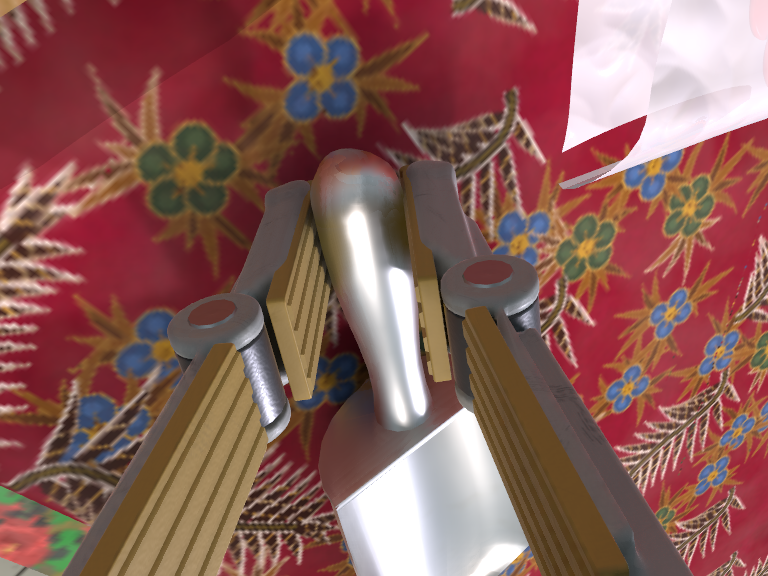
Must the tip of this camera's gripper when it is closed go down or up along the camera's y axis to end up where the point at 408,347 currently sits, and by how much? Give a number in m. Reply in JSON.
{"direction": "down", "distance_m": 0.026}

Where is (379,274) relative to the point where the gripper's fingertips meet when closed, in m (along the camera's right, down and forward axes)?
(0.003, 0.007, -0.002)

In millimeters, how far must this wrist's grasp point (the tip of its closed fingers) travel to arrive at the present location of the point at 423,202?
22

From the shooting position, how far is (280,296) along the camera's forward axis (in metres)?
0.133

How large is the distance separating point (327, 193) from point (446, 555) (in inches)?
7.41

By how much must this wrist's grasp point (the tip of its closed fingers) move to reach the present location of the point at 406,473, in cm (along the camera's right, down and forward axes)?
(1.2, 7.6, 8.7)

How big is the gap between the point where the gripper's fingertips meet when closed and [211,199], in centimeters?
4.3

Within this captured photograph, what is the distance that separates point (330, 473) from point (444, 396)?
0.041 metres

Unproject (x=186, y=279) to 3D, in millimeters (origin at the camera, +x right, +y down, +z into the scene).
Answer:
(-52, -2, 191)

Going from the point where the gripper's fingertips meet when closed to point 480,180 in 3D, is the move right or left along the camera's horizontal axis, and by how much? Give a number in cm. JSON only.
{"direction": "right", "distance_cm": 3.3}

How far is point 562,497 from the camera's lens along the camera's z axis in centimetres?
8.2

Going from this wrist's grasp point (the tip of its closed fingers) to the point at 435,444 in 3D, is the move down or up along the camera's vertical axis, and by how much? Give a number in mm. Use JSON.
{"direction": "down", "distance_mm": 65}

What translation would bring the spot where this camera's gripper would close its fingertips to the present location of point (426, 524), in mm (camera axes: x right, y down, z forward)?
(21, 100, 105)

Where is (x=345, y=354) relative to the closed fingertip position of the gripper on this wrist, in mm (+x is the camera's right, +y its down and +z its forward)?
(-8, 30, 54)

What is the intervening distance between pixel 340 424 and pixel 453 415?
0.113ft

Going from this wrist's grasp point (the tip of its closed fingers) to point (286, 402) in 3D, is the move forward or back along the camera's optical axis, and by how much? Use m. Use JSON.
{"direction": "back", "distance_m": 0.031}

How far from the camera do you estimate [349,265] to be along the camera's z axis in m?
0.169

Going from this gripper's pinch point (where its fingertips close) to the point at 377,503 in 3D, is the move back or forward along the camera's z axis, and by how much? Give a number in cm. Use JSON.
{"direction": "forward", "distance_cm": 7.6}

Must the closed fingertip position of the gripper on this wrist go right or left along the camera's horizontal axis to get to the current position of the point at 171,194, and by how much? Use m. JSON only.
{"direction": "left", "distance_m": 0.048}

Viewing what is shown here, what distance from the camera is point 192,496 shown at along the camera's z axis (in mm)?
103
